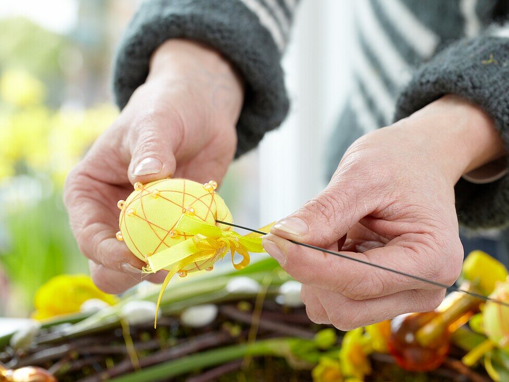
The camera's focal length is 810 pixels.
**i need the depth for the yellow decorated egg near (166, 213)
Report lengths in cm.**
around 38.3 centimeters

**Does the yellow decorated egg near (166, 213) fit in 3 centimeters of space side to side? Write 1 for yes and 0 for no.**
0

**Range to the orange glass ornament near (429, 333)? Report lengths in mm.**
around 455 millimeters

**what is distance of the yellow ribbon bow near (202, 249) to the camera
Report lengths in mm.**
around 379 millimeters

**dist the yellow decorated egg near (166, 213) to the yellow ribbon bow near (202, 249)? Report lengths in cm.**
around 2.5 centimeters

